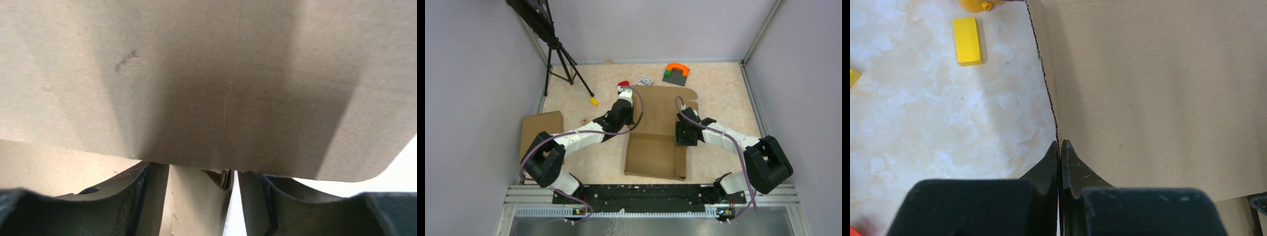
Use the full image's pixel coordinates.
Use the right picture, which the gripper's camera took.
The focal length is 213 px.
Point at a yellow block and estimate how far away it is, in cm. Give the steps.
Position in the image: (968, 34)
Edges: (964, 18), (970, 65)
Apparent size = sqrt((970 - 964)^2 + (65 - 18)^2) = 47 px
Real size: about 5.2 cm
Depth = focal length * real size / apparent size = 213 * 5.2 / 47 = 23.6 cm
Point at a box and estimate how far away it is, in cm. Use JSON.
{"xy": [1155, 88], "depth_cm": 20.5}
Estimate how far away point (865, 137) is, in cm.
21.9
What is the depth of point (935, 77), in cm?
23.3
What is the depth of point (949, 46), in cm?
23.8
